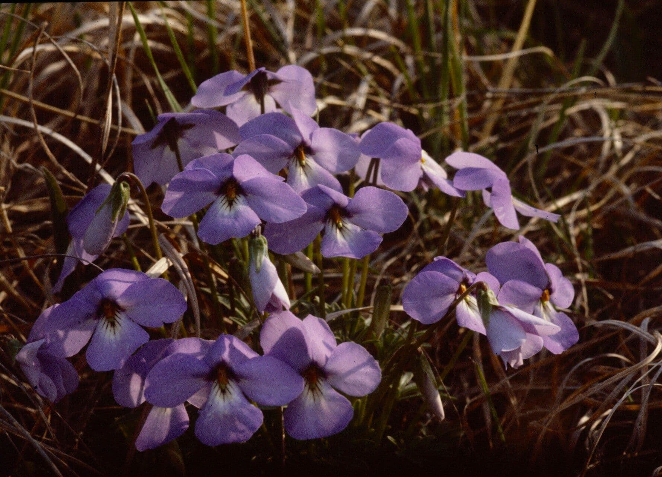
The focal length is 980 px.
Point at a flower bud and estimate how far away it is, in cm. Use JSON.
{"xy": [107, 219], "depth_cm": 21.3}
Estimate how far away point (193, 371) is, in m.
0.203
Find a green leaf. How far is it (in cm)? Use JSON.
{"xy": [57, 213], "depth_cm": 24.1}
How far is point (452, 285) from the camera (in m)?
0.215
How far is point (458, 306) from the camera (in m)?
0.214
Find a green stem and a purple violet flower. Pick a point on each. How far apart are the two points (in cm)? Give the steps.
Green stem: at (148, 213), depth ≈ 22.2 cm
Purple violet flower: at (223, 387), depth ≈ 20.5 cm
Gap in the image plane ≈ 4.1 cm
Depth gap = 22.2 − 20.5 = 1.7 cm
Distance = √(gap in the image plane² + depth gap²) = √(4.1² + 1.7²) = 4.4 cm
